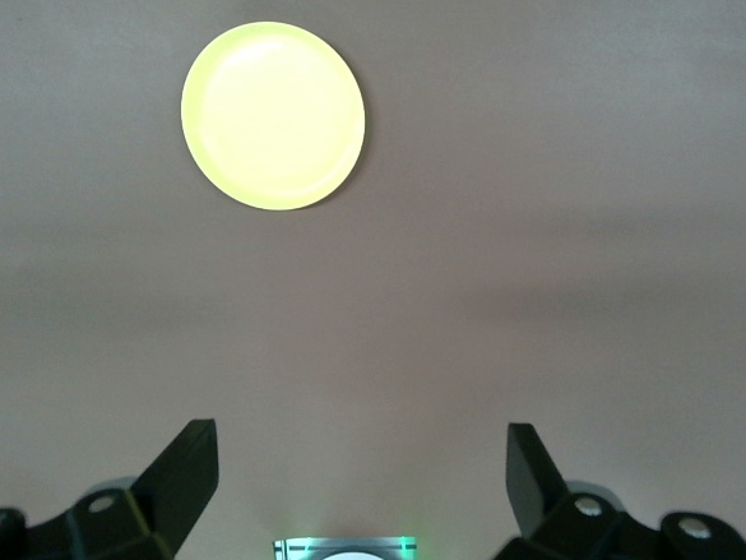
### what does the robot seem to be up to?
probably reaching for a plate

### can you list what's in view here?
there's a round yellow plate on a plain grey surface, two black gripper fingers, and part of a shiny greenish-edged device at the bottom.

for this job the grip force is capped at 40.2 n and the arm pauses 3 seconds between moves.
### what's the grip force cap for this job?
the grip force is capped at 40.2 n.

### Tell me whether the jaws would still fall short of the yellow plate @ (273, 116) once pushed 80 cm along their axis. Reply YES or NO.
NO

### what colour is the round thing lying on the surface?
it's a pale yellow.

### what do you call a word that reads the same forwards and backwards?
it's called a palindrome.

